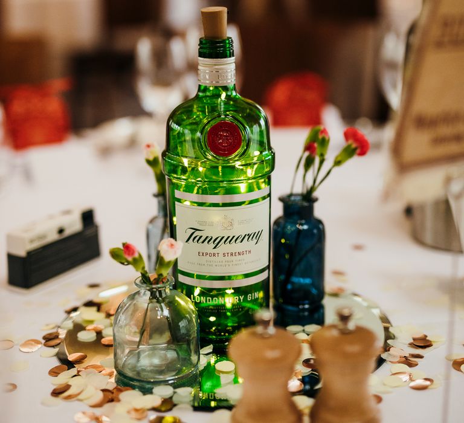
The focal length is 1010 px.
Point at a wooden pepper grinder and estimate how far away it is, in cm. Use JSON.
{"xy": [265, 372], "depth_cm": 73.2}
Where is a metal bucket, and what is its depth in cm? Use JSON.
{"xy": [435, 225], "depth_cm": 111.0}
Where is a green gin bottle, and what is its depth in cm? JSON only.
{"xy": [220, 194], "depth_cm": 87.2}
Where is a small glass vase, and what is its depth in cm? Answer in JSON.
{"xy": [298, 263], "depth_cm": 95.8}
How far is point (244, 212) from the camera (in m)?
0.87
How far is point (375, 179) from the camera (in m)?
1.41
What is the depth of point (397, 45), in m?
1.30
